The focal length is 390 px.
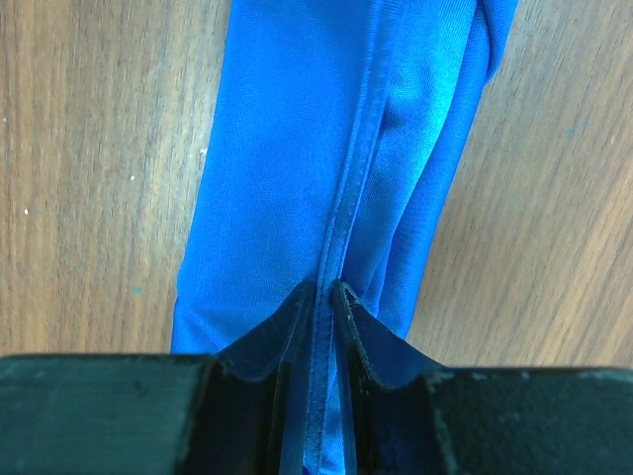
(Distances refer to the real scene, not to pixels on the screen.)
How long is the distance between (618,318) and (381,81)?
0.428ft

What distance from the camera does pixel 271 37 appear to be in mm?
122

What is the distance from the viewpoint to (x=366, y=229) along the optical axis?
135 millimetres

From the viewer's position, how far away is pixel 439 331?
0.158m

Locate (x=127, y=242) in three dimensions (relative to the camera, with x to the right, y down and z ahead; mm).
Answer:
(-79, 0, 155)

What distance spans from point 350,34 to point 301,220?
0.201 feet

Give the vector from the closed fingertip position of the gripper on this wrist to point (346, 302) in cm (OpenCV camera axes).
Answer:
(0.8, 0.0, -2.9)

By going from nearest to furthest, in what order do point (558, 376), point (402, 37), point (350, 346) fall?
1. point (558, 376)
2. point (350, 346)
3. point (402, 37)

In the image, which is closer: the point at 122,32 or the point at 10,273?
the point at 122,32

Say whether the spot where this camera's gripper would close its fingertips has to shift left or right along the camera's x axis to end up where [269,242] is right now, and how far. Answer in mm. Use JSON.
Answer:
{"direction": "left", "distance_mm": 18}

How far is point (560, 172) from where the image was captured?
0.137m

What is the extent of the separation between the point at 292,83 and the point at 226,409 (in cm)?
10.8

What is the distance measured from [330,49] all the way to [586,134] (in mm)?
92

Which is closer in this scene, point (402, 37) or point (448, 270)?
point (402, 37)

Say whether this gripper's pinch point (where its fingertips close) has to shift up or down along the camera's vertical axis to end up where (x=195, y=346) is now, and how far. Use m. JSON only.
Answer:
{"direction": "down", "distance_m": 0.024}

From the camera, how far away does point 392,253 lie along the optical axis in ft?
0.459

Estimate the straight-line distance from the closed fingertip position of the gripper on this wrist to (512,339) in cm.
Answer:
8.1

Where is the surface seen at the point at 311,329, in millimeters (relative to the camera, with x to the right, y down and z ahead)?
(-5, 30, 135)

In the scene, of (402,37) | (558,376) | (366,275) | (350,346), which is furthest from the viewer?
(366,275)

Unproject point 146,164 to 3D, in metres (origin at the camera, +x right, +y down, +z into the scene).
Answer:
(-0.067, -0.030, 0.145)

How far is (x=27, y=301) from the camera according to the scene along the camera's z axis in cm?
16.6

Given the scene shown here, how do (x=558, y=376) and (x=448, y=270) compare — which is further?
(x=448, y=270)

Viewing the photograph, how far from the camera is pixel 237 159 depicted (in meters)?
0.133

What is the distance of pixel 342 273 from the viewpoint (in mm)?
141

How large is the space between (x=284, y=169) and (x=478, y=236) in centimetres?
7.6

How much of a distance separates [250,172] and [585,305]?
0.451ft

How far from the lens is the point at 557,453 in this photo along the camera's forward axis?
29mm
